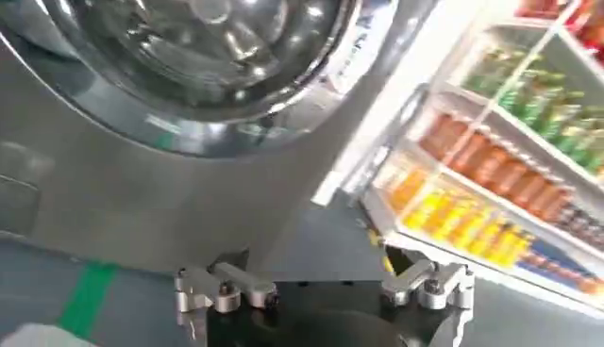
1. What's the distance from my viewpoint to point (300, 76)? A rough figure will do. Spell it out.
Twenty inches
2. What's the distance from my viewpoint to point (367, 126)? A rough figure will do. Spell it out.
Fifty-seven inches
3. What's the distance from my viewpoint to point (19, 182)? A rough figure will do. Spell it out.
Twenty inches
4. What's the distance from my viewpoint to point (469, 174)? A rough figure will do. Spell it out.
Fifty-four inches
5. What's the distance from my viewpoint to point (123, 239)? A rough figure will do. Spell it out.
Twenty-three inches
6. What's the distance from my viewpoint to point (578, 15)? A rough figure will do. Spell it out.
Forty-two inches
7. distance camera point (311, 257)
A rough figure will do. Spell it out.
Forty-one inches
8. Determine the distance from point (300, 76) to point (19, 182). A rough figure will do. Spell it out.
Nineteen inches
